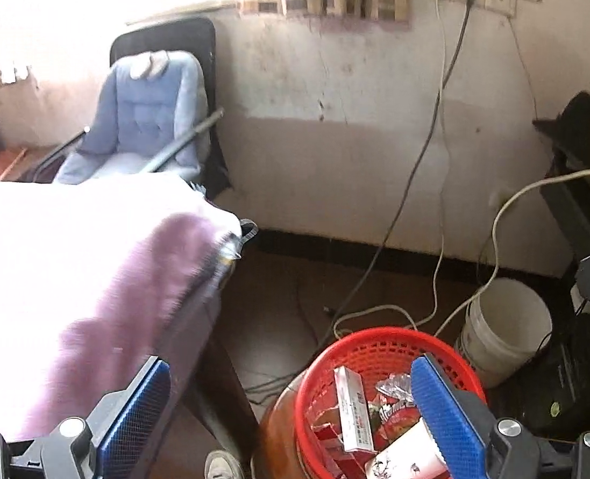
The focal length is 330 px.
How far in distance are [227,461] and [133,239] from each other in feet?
2.401

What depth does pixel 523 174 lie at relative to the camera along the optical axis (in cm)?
83.1

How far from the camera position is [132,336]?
164 mm

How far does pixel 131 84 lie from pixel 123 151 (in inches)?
9.72

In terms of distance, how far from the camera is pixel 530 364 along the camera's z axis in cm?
66.8

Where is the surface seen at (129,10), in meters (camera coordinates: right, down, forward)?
(-0.511, -0.740, 0.765)

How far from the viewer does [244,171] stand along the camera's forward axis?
3.614ft

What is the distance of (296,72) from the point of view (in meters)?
0.846

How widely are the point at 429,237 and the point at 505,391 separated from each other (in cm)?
57.2

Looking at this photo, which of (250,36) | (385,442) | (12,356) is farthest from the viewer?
(250,36)

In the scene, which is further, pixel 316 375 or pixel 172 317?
pixel 316 375

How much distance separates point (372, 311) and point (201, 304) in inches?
37.81

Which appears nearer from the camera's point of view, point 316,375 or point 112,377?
point 112,377

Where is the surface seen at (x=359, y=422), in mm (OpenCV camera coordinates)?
(71, 197, 316)

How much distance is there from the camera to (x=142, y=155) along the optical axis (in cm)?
93.2

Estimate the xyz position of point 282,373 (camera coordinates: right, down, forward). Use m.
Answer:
(-0.037, 0.403, 0.939)

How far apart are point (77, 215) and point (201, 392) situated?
0.883ft

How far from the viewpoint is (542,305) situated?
0.742 metres

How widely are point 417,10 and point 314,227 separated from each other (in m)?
0.795

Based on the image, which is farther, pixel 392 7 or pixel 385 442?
pixel 392 7

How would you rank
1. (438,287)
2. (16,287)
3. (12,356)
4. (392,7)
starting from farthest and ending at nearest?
1. (438,287)
2. (392,7)
3. (16,287)
4. (12,356)

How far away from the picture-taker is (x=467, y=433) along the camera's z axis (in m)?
0.067

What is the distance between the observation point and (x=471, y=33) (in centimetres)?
63.8
